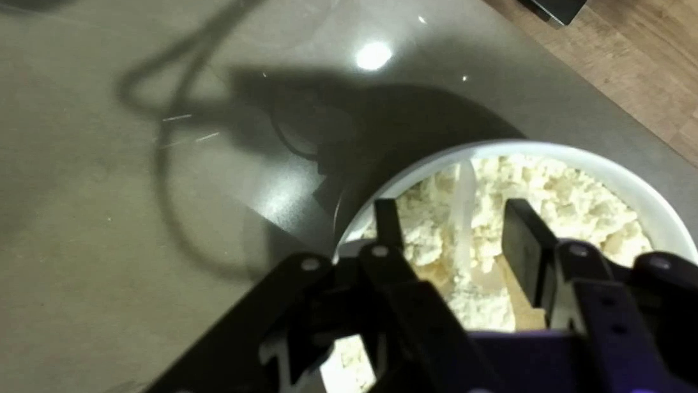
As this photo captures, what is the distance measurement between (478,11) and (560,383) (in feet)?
0.654

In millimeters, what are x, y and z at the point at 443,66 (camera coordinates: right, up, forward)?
(49, 68, 239)

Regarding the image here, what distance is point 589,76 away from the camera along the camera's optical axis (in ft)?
3.725

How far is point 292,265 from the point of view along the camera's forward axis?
0.120 meters

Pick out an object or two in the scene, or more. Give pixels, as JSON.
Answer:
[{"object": "see-through scoop handle", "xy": [465, 209]}]

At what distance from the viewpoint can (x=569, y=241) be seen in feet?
0.429

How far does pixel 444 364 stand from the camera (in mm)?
76

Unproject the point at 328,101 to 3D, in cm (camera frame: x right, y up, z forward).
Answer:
(-1.1, 5.0, 24.4)

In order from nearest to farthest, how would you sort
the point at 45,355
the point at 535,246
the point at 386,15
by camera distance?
1. the point at 535,246
2. the point at 386,15
3. the point at 45,355

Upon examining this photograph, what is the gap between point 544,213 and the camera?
19.0 cm

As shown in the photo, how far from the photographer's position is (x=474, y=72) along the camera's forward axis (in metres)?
0.240

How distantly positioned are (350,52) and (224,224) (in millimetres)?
114

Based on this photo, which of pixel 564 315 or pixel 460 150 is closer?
pixel 564 315

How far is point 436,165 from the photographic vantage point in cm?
18.3

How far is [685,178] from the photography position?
9.86 inches

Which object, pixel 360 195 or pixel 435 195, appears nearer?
pixel 435 195

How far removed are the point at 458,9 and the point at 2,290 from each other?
0.949 ft

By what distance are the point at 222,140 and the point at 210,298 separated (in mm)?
90
